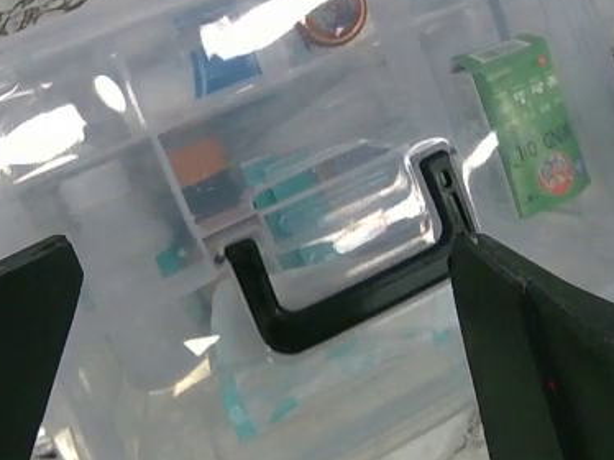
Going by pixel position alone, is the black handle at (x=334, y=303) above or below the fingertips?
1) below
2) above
1
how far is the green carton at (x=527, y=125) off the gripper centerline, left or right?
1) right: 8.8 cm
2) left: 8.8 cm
1
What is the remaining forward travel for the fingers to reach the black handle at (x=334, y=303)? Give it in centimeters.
1.6 cm
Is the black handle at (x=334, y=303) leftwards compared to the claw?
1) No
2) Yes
1
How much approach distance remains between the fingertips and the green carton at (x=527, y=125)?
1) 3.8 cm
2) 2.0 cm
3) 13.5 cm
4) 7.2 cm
4
